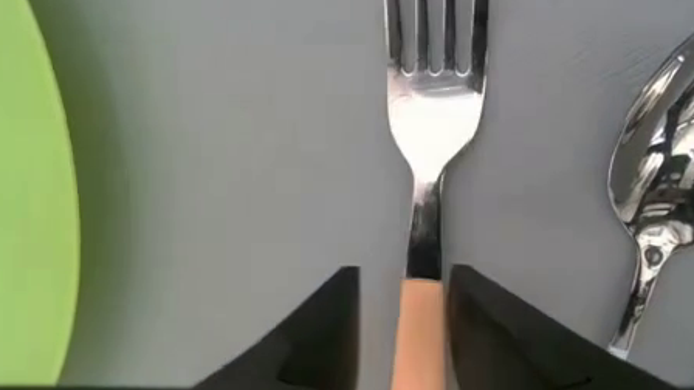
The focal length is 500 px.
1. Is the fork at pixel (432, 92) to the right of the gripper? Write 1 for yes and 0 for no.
1
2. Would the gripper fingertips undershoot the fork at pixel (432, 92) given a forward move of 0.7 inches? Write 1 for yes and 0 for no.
1
